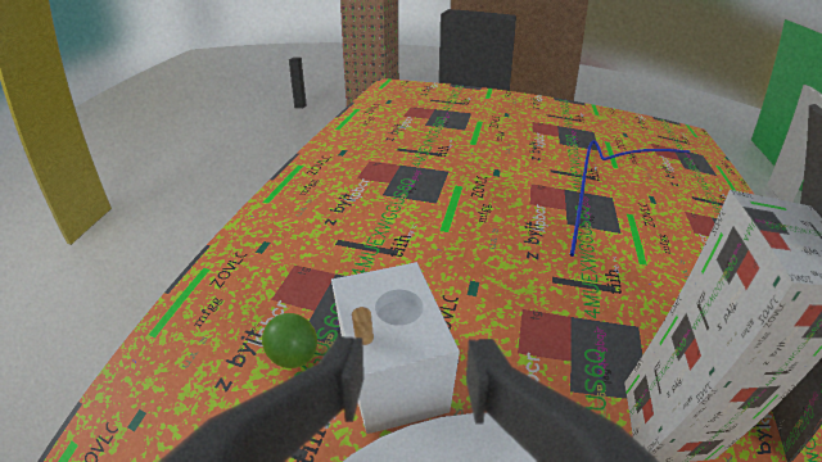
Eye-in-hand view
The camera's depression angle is 38 deg.
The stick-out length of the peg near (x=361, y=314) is 21mm.
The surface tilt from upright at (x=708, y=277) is 0 deg.
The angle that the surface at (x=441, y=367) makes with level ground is 90 deg.
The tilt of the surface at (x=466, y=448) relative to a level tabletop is 27 deg.
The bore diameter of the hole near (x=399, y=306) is 30mm.
